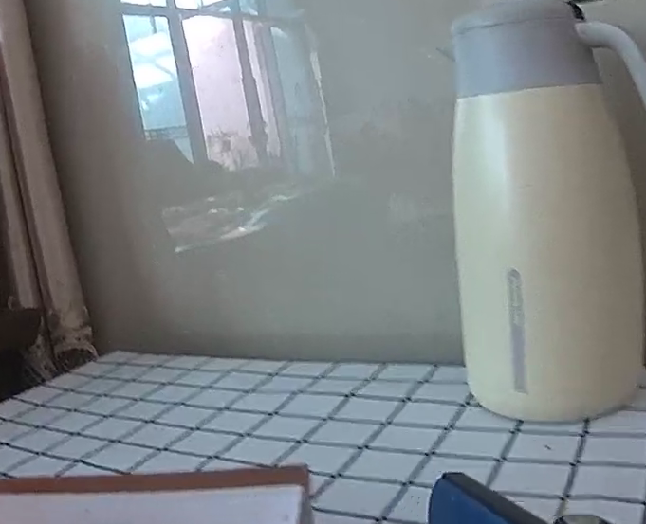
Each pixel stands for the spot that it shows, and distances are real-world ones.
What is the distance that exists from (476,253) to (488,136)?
7.6 cm

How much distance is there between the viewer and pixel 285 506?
1.103ft

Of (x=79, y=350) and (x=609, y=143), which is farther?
(x=79, y=350)

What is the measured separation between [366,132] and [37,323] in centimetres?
43.5

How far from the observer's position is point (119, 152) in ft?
2.495

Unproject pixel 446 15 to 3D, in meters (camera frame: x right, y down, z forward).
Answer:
(0.108, -0.206, 0.566)

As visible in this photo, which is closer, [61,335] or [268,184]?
[268,184]

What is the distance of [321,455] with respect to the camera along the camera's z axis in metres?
0.457

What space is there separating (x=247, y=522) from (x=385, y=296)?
332mm

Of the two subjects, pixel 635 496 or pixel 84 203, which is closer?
pixel 635 496

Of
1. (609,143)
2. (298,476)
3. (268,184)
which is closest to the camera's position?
(298,476)

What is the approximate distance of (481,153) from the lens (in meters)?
0.448

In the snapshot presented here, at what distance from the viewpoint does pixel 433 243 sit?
0.612 m

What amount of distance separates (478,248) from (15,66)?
1.913 feet

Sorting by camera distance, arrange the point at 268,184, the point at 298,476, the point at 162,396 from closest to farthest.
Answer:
the point at 298,476, the point at 162,396, the point at 268,184

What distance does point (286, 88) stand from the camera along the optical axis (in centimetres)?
65.0

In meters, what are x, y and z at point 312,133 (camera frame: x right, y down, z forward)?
(-0.008, -0.119, 0.646)

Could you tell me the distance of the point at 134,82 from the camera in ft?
2.406

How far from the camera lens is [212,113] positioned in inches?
27.26

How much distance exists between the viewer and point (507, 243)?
1.446ft

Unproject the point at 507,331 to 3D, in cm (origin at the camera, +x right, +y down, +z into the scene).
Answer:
(12.1, 4.3, 44.8)

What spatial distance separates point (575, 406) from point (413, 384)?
0.151 m

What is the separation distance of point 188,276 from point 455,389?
1.106 ft
